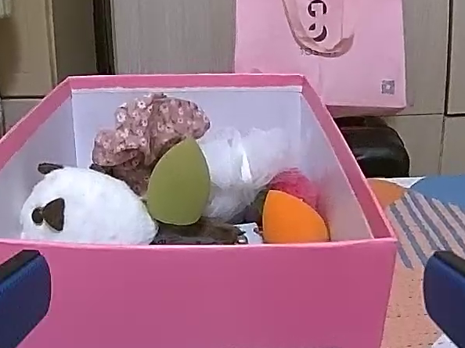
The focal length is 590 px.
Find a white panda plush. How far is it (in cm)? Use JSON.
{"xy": [84, 215], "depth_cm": 34.5}
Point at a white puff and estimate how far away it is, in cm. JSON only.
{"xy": [248, 162], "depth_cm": 40.8}
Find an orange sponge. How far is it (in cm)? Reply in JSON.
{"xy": [293, 219], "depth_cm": 36.9}
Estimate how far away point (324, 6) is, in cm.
106.5
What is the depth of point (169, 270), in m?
0.220
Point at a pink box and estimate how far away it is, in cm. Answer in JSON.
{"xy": [162, 310], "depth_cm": 22.6}
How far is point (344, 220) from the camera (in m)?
0.314
